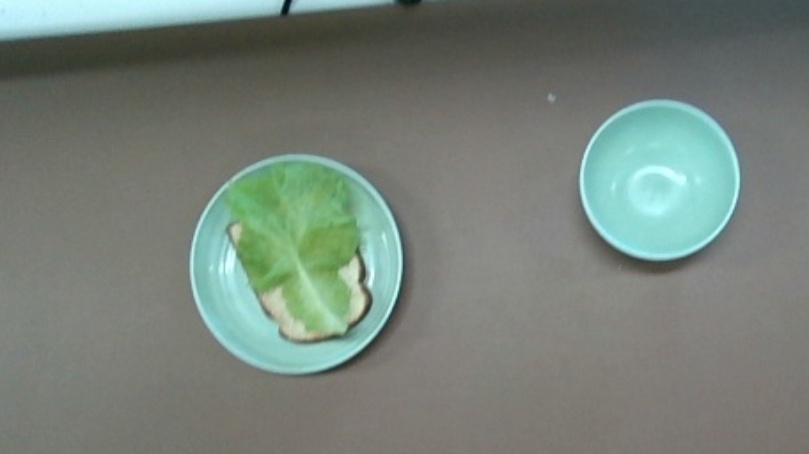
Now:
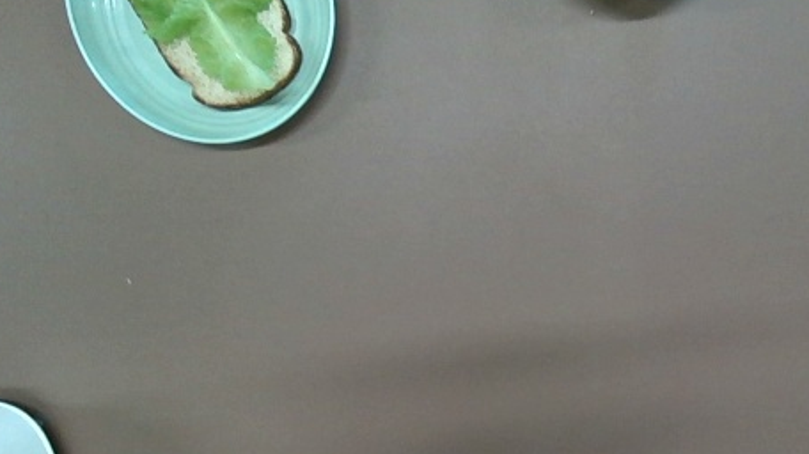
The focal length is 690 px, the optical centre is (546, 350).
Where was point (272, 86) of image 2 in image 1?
[344, 328]
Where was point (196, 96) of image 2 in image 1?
[281, 333]
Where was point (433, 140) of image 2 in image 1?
[479, 372]
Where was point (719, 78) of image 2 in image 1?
[733, 323]
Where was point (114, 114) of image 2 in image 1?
[212, 344]
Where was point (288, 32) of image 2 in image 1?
[362, 283]
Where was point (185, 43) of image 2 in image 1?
[278, 291]
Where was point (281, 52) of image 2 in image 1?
[355, 299]
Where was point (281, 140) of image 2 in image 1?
[347, 370]
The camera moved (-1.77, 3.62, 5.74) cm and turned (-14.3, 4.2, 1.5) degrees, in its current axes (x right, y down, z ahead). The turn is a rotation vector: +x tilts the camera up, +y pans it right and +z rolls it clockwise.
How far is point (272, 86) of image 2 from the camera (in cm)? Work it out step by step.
Match in image 1: (344, 328)
Lens distortion: small
Corrected for the turn = (344, 328) rotated by (14.3, -4.2, -1.5) degrees = (275, 154)
Parallax in y = 154 - 86 = 68 px
Pixels from centre = 154 - 350 = -196 px
Depth = (focal length × move down - pixels from centre × move ahead) / parallax = (690 × 3.62 - (-196) × 5.74) / 68 = (2497.8 - (-1125.04)) / 68 = 3622.84 / 68 = 53.3 cm
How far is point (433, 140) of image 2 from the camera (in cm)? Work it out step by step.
Match in image 1: (479, 372)
Lens distortion: small
Corrected for the turn = (479, 372) rotated by (14.3, -4.2, -1.5) degrees = (423, 199)
Parallax in y = 199 - 140 = 59 px
Pixels from centre = 199 - 350 = -151 px
Depth = (focal length × move down - pixels from centre × move ahead) / parallax = (690 × 3.62 - (-151) × 5.74) / 59 = (2497.8 - (-866.74)) / 59 = 3364.54 / 59 = 57.0 cm
